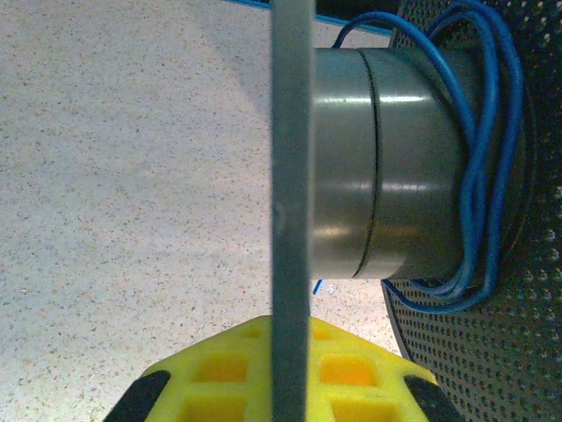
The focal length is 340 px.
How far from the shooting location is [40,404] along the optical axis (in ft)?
0.952

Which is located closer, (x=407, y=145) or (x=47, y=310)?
(x=407, y=145)

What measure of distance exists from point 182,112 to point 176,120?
1.4cm

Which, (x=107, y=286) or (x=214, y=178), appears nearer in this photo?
(x=107, y=286)

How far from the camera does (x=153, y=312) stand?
1.103ft

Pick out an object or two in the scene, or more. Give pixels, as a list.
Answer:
- blue cable [481,175]
- grey spool flange [291,158]
- perforated flange [492,352]

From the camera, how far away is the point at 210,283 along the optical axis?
35.8cm

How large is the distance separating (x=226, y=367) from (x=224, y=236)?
31.1 cm

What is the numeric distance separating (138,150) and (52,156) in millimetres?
89

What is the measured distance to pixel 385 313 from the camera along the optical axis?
1.283 ft

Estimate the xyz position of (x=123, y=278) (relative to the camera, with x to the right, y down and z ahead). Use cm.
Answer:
(-15.8, 6.8, 34.1)

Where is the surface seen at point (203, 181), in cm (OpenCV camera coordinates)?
(-9.0, -3.4, 39.8)

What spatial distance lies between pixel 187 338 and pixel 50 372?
119 millimetres

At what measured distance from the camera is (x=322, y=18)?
0.551 metres

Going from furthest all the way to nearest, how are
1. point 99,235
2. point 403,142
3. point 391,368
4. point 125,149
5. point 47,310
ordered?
point 125,149, point 99,235, point 47,310, point 403,142, point 391,368

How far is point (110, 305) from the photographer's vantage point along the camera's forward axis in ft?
1.081

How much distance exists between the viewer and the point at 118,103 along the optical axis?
1.345 ft

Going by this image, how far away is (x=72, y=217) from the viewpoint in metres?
0.351
